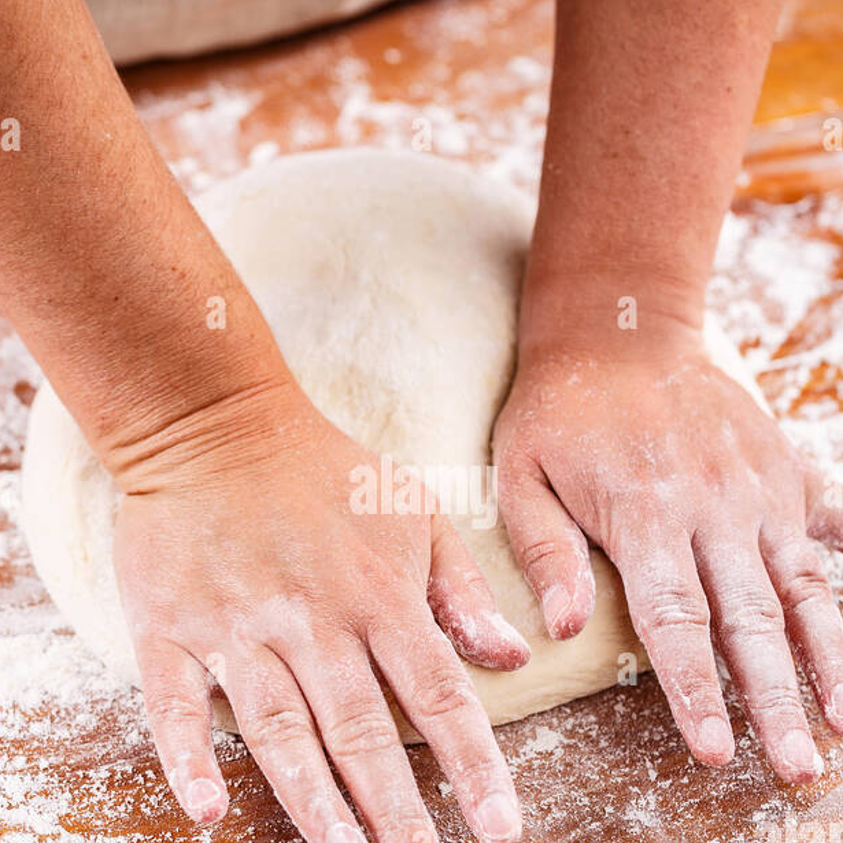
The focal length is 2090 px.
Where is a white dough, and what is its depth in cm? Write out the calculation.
Location: (377, 372)
Opposite edges: (51, 590), (532, 218)
Apparent size = sqrt((532 - 51)**2 + (590 - 218)**2) = 608 px
Actual size ~ 21.0 cm
Depth = focal length * actual size / apparent size = 2090 * 21.0 / 608 = 72.2 cm
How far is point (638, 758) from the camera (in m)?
0.676
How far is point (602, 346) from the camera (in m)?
0.711
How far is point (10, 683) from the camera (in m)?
0.698
